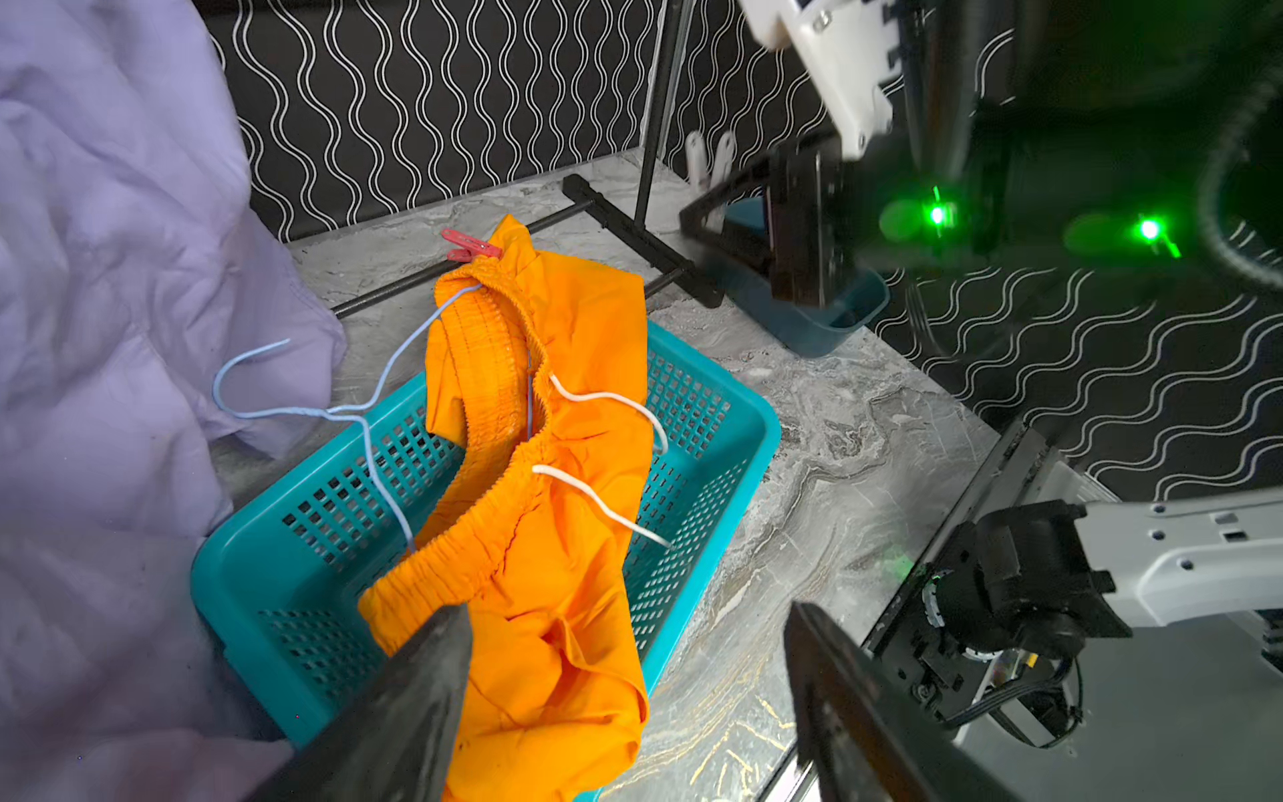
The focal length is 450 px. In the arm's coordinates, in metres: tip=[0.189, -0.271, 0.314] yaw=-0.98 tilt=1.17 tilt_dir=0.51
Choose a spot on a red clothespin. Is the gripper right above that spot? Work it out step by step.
Red clothespin: pixel (474, 248)
Going straight down, the gripper lands at: (570, 718)
Error right in the image ≈ -0.117 m
Error up in the image ≈ 0.334 m
Image right, in the arm's axes = (cos(yaw), sin(yaw)) = (cos(-0.98), sin(-0.98)) = (0.557, -0.830)
Image up, in the arm's axes = (-sin(yaw), cos(yaw)) = (0.830, 0.557)
Move = error right × image right + error up × image up = -0.117 × (0.557, -0.830) + 0.334 × (0.830, 0.557) = (0.212, 0.283) m
New position = tip + move = (0.189, -0.271) + (0.212, 0.283) = (0.401, 0.012) m
Length of the move = √(0.212² + 0.283²) = 0.354 m
Lined up (within 0.02 m)? 0.354 ≥ 0.02, so no
